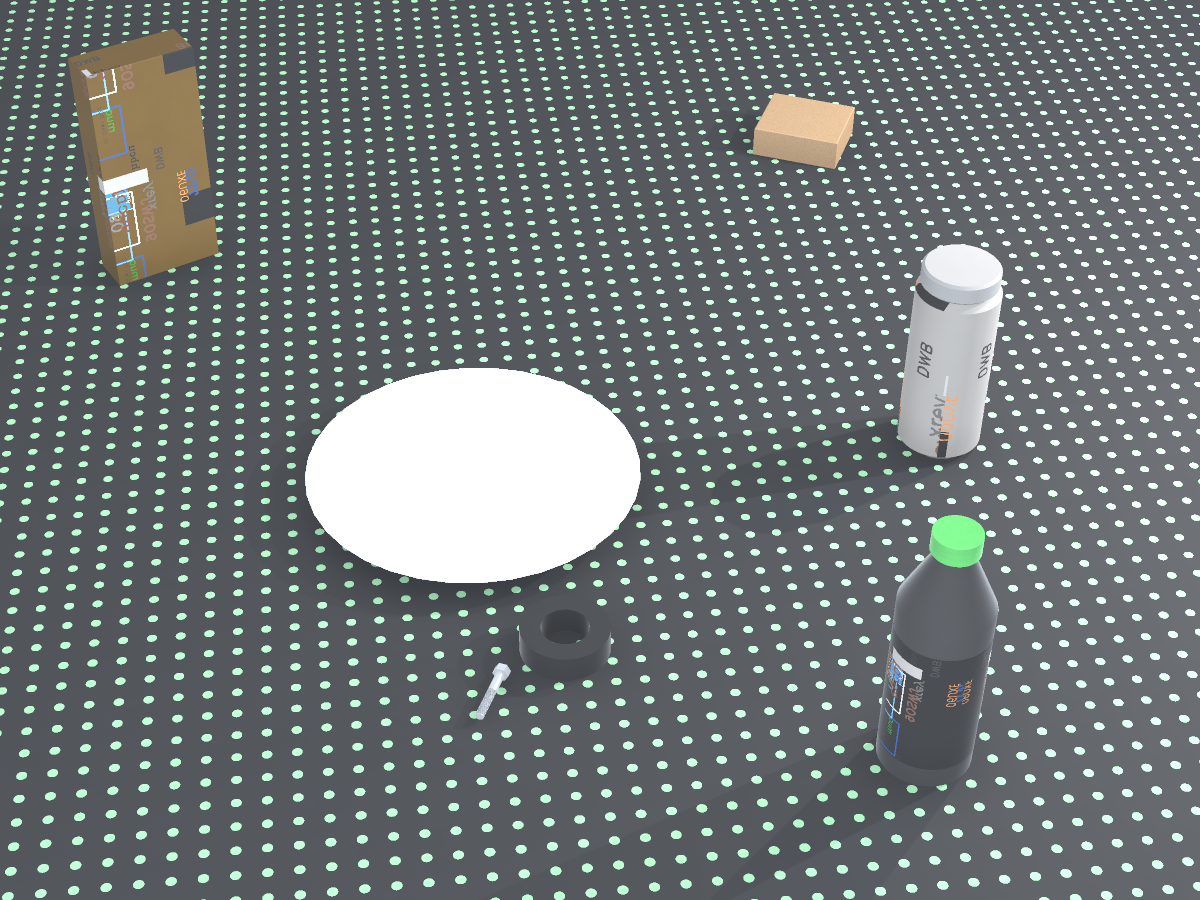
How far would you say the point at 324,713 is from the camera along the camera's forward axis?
131.6 centimetres

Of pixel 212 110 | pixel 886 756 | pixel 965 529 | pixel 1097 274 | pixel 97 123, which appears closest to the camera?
pixel 965 529

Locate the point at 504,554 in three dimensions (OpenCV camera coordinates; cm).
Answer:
(-6.5, 7.1, 142.0)

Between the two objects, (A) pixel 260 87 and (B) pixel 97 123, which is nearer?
(B) pixel 97 123

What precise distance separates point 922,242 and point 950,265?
11.88 inches

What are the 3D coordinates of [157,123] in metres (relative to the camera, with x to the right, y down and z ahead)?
(-0.342, -0.252, 1.612)

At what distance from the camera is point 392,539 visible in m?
1.430

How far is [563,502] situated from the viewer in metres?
1.470

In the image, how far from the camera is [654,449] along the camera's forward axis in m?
1.523

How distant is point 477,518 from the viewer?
57.31 inches

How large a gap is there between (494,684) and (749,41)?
35.01 inches

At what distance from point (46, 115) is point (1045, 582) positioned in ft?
3.295

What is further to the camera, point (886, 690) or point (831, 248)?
point (831, 248)

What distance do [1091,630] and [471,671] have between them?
41.0 centimetres

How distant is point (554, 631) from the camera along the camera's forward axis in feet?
4.510

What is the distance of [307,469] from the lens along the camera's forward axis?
1.472 metres

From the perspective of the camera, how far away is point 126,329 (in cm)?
163.0
